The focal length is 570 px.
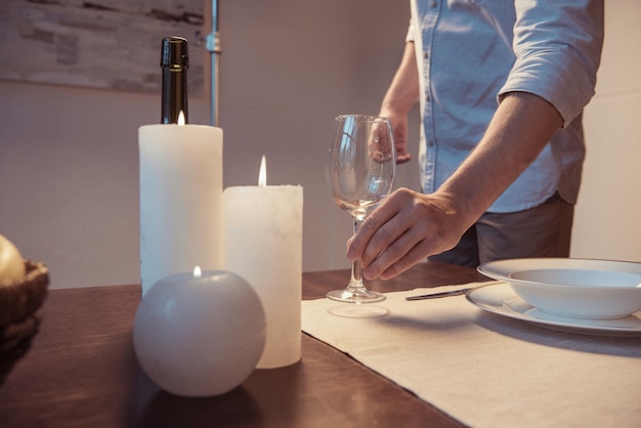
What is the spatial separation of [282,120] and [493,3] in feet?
4.01

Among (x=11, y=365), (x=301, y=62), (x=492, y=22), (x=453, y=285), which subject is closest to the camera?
(x=11, y=365)

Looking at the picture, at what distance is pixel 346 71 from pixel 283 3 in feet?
1.31

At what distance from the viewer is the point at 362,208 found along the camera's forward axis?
778 mm

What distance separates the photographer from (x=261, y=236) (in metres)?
0.47

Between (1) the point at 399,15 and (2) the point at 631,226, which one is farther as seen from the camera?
(1) the point at 399,15

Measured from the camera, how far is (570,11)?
96 centimetres

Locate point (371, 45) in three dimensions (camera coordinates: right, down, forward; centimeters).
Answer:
(23, -76, 255)

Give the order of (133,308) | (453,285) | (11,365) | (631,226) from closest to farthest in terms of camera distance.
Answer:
1. (11,365)
2. (133,308)
3. (453,285)
4. (631,226)

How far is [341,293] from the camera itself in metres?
0.80

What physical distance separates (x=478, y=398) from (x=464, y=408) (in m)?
0.02

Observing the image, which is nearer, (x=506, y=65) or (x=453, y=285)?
(x=453, y=285)

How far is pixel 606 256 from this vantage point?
2.07 m

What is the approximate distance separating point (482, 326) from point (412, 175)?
2098mm

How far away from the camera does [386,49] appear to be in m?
2.58

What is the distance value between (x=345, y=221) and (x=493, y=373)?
6.78 ft

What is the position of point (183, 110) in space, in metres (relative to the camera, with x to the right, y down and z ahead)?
(-0.14, -0.11, 0.59)

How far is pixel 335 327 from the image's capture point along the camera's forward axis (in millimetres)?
627

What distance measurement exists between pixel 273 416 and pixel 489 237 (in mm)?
1099

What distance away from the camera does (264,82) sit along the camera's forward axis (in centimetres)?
232

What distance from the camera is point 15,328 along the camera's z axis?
30 centimetres

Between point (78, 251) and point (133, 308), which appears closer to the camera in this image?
point (133, 308)

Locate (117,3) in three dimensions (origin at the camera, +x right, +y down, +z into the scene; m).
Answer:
(-0.71, -0.73, 1.98)
